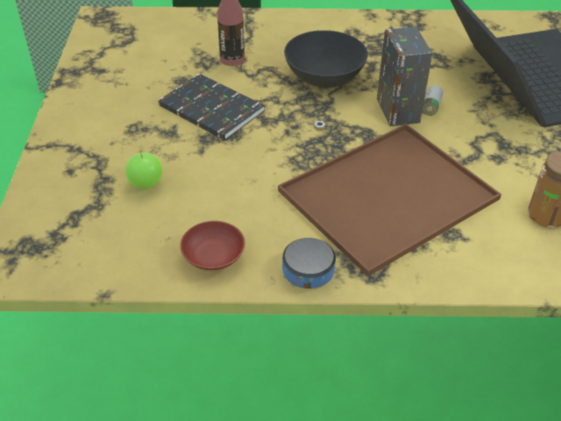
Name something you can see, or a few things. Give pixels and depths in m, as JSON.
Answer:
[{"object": "bowl", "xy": [325, 57], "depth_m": 1.617}, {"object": "laptop", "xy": [532, 60], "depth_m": 1.612}]

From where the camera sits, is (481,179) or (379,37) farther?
(379,37)

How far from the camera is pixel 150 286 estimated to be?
1167 mm

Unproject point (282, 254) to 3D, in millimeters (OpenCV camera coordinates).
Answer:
(4, 71, 1175)

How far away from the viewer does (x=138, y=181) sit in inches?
50.93

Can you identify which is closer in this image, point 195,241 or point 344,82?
point 195,241

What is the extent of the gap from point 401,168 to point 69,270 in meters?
0.617

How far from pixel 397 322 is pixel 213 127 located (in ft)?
3.299

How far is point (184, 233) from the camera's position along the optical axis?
47.72 inches

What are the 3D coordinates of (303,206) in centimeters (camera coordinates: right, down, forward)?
(4.1, -0.7, 129.5)

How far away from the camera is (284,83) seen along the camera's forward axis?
1566mm

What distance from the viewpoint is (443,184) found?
133.8 centimetres

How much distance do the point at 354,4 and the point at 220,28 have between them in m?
2.092

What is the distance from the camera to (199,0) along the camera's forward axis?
305.1 cm

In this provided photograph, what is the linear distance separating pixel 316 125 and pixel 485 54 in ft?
1.419

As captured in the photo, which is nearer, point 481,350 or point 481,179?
point 481,179

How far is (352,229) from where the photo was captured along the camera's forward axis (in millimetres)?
1256

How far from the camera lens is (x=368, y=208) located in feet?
4.241
